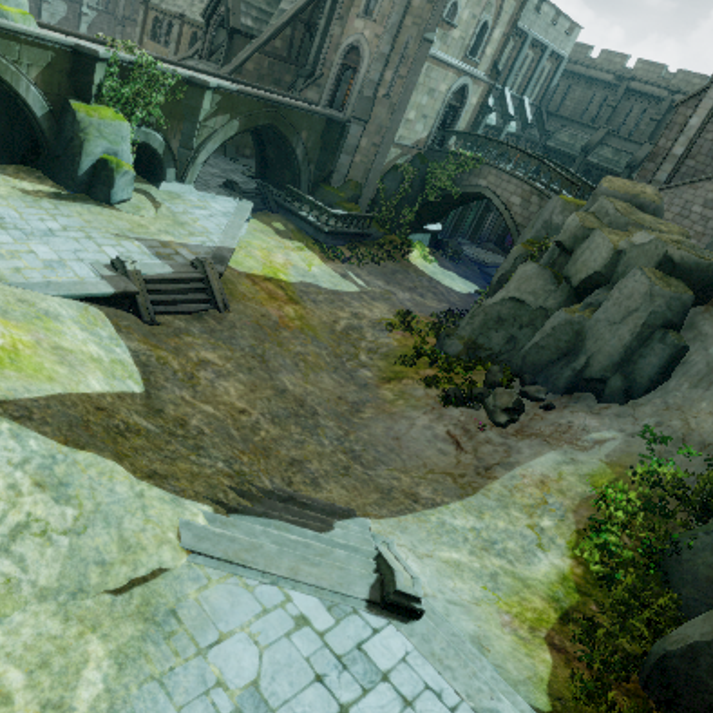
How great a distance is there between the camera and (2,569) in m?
7.25

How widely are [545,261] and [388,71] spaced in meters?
15.3

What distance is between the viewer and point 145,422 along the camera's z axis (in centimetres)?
1214

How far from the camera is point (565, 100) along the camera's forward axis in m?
51.6

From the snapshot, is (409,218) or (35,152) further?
(409,218)

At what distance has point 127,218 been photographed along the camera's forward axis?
69.1ft

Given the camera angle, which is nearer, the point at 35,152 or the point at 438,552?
the point at 438,552

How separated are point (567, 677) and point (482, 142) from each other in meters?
29.1

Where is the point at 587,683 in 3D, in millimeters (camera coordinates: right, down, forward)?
(3792, 5523, 10347)

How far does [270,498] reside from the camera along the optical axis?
1208cm

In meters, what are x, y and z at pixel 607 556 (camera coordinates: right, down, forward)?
(5.39, 4.42, 13.62)

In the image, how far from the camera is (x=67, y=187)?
20977 mm

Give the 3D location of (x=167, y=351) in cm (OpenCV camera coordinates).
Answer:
(-529, -13, 1541)

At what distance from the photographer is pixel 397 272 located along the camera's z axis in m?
32.2

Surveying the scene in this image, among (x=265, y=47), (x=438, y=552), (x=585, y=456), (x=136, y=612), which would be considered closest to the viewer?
(x=136, y=612)

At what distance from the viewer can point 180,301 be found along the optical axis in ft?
59.0

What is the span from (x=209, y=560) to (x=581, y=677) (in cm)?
676

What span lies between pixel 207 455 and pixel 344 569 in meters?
4.16

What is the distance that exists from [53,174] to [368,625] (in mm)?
20389

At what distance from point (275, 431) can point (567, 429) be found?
8.28m

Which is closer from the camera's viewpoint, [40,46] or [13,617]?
[13,617]

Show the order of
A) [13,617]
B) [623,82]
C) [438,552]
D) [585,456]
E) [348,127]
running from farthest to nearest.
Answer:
1. [623,82]
2. [348,127]
3. [585,456]
4. [438,552]
5. [13,617]

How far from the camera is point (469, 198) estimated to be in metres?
37.1
